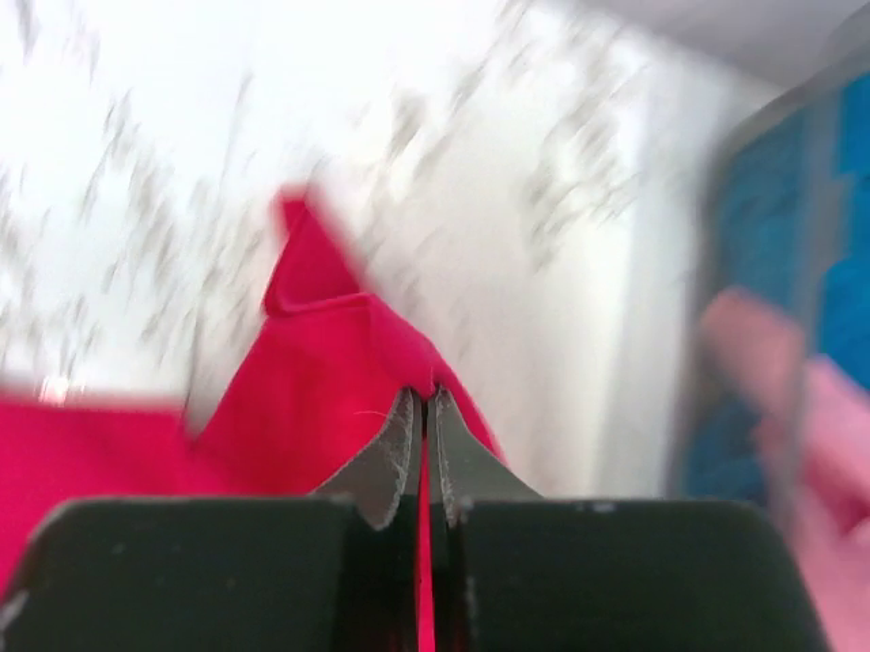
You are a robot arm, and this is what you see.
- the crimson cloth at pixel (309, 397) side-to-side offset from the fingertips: 1.9 inches to the left
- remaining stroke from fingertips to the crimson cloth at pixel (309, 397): 1.6 inches
